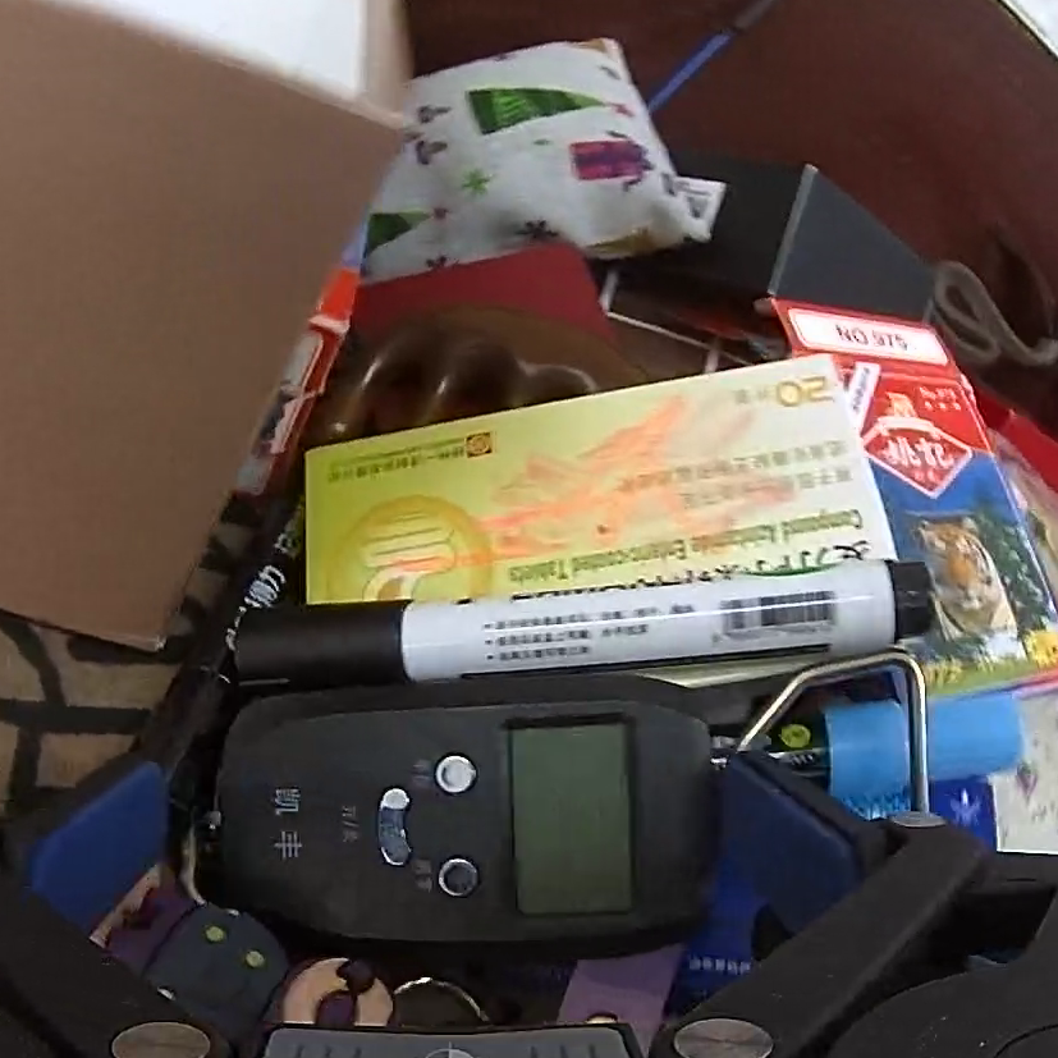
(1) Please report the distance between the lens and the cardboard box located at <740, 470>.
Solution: Close to 7.2 inches.
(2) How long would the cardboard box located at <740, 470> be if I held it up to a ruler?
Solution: 4.6 inches end to end.
